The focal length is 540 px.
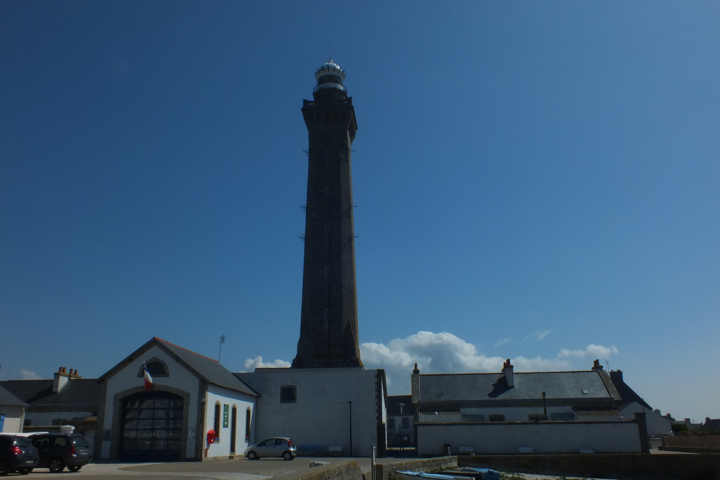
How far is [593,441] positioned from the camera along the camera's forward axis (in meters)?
31.5

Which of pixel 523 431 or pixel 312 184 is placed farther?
pixel 312 184

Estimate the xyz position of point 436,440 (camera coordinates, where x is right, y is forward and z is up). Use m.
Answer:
(4.57, 32.06, -11.93)

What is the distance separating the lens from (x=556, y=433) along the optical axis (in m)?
31.8

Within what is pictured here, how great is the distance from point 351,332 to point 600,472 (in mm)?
17654

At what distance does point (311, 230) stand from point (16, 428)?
2202cm

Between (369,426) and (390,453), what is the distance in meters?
2.74

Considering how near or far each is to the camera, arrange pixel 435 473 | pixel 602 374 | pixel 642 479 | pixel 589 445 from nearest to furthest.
pixel 435 473 → pixel 642 479 → pixel 589 445 → pixel 602 374

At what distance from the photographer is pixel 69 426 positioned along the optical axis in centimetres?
2467

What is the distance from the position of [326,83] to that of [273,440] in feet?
94.3

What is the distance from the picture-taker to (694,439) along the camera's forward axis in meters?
39.7

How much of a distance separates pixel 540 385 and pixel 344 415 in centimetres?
1849

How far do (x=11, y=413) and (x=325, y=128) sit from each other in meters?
28.2

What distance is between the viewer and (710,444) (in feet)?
124

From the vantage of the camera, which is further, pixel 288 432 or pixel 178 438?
pixel 288 432

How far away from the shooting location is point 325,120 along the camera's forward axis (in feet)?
141

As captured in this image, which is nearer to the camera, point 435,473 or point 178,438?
point 435,473

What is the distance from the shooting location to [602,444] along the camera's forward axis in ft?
103

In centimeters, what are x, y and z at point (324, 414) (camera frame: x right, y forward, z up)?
(-230, 3456, -1123)

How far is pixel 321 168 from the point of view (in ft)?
137

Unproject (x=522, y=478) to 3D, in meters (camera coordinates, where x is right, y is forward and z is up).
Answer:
(6.94, 23.06, -10.20)

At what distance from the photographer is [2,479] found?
53.2 ft

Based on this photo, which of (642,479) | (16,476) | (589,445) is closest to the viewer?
(16,476)
